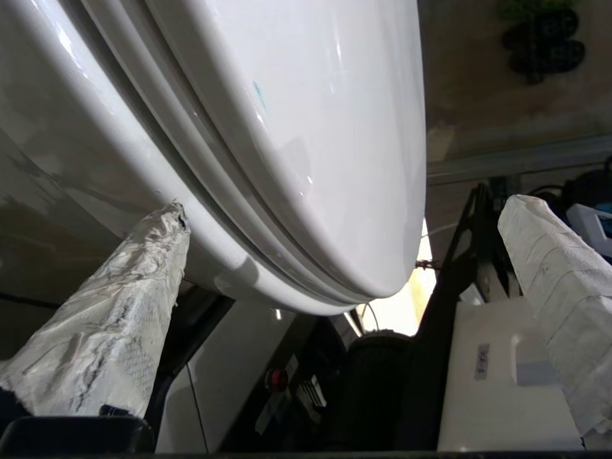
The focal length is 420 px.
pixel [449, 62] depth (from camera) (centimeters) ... 132
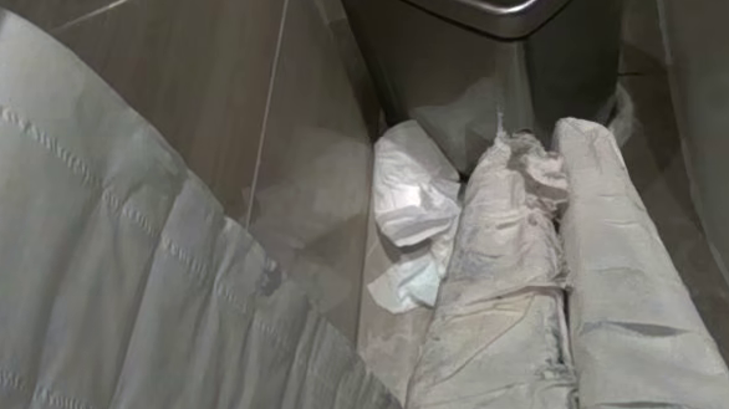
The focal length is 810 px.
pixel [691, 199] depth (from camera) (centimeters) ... 77
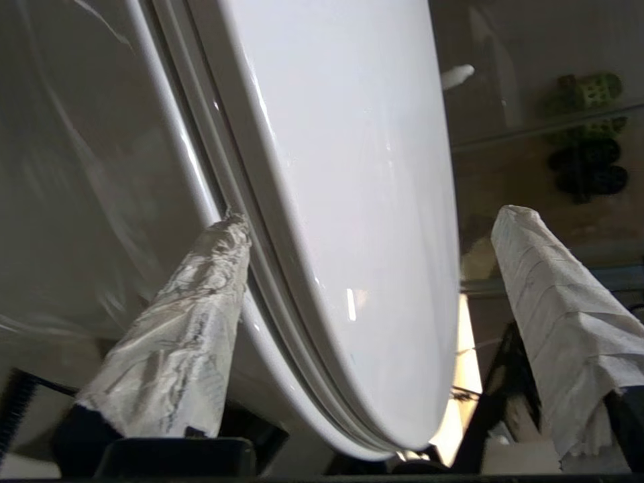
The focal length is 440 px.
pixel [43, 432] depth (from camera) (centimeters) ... 50
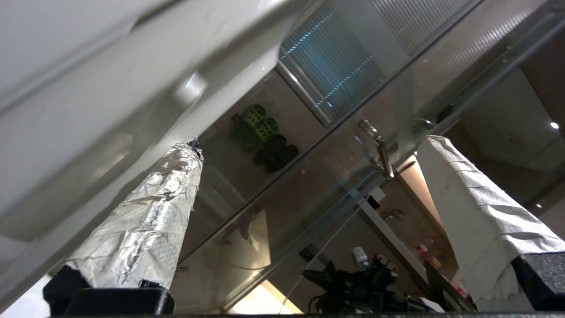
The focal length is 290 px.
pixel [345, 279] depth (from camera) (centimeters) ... 63
